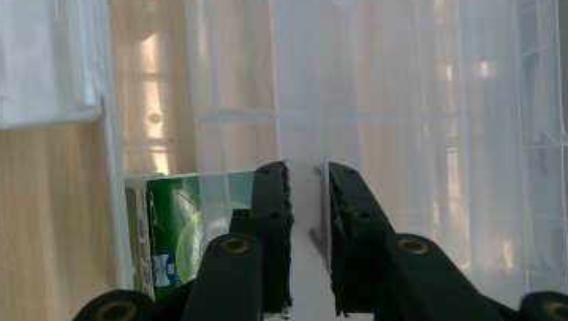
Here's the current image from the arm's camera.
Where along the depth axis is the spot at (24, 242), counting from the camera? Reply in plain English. Estimated at 19.2cm.
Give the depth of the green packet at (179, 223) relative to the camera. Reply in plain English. Roughly 16.2cm from the viewpoint.
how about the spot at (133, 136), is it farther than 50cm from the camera No
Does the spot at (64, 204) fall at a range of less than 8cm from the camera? No
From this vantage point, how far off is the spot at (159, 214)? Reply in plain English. Roughly 15.9cm from the viewpoint.
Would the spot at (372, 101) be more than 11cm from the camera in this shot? Yes
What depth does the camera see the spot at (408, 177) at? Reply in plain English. The camera is 20.3cm from the spot at (408, 177).
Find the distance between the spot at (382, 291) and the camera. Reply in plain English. Depth: 7.4cm.
